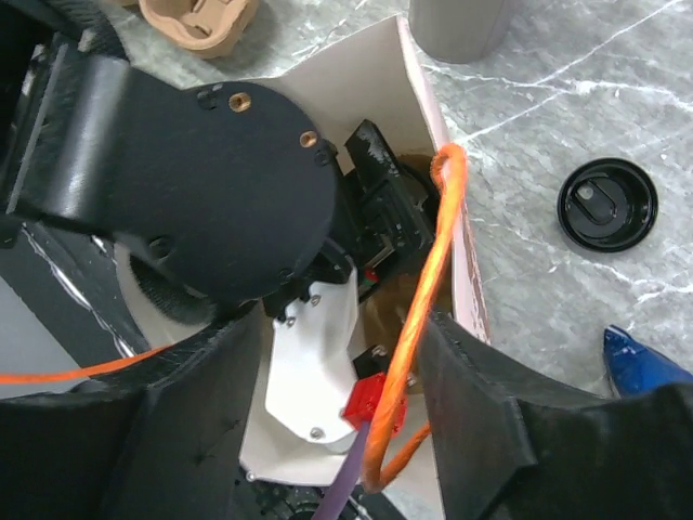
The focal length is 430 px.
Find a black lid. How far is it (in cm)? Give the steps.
Pixel: (607, 197)
Opposite edges: (558, 205), (657, 205)
Apparent size = 657 - 558 = 99 px
Real size ≈ 8.9 cm
Depth = focal length × real size / apparent size = 430 × 8.9 / 99 = 38.7 cm
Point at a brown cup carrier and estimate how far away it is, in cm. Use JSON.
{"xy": [206, 27], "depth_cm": 44.4}
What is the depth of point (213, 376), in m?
0.099
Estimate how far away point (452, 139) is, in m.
0.437
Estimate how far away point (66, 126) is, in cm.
8.6
